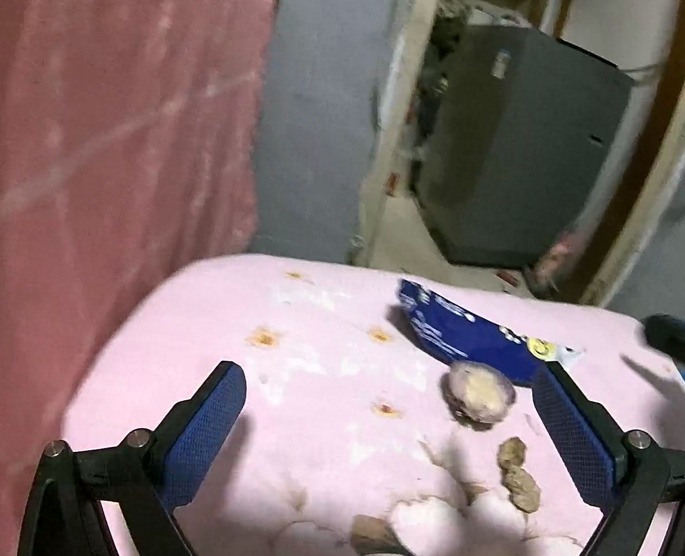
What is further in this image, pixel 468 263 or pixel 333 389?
pixel 468 263

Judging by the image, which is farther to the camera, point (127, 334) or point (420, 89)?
point (420, 89)

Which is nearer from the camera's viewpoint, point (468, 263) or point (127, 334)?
point (127, 334)

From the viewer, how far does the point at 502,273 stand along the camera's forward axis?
1.21 m

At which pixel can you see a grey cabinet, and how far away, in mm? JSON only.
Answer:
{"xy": [520, 146], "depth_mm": 894}

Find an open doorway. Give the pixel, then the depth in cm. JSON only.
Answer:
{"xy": [503, 73], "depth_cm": 80.9}

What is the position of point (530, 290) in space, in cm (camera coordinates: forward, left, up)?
(114.8, -69.2, -5.2)

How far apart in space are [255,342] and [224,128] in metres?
0.27

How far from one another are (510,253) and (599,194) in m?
0.41

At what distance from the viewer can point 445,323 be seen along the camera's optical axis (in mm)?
211

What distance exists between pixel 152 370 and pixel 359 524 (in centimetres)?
12.5

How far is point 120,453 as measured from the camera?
63mm

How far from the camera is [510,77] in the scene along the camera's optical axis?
77.7 centimetres

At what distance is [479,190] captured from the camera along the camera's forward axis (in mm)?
998

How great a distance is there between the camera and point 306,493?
0.12 metres

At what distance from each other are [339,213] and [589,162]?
0.92 meters

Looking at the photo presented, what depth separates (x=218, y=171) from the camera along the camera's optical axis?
358 mm

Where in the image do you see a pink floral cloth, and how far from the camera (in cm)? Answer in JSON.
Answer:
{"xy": [327, 382], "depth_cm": 17.2}

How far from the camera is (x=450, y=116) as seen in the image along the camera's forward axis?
46.37 inches

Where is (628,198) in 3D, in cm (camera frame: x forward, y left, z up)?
(68.2, -76.9, 21.5)
